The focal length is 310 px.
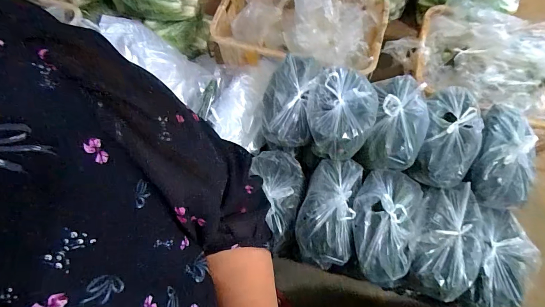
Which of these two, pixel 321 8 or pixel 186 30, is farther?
pixel 186 30

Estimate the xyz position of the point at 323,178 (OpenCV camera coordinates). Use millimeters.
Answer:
(158, 78, 960)

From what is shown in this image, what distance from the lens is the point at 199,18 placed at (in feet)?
4.396

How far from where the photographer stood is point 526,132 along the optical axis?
3.147ft

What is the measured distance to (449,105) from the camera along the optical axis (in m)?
1.001

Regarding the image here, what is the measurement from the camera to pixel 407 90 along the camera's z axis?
0.998 metres

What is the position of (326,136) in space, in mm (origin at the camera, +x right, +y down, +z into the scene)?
(159, -49, 920)

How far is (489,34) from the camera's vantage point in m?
1.169

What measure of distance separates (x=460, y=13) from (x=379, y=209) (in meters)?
0.909

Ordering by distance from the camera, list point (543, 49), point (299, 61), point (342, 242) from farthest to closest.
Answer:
point (543, 49) > point (299, 61) > point (342, 242)

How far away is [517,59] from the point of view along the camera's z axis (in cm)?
116.1

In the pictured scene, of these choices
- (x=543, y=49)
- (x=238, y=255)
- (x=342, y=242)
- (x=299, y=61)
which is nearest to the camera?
(x=238, y=255)

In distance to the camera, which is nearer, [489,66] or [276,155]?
[276,155]

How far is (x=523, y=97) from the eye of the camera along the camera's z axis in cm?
113.2

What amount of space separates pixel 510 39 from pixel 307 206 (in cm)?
100.9

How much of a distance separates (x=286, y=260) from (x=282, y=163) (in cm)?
49.4

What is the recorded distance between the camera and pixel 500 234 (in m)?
0.938

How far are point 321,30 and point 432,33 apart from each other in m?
0.462

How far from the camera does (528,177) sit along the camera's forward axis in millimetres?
930

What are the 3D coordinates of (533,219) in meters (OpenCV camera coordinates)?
(1.103, 0.279, 1.310)

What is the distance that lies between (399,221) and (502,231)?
337mm

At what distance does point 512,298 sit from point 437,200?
340 millimetres

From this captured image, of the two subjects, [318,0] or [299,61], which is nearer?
[299,61]
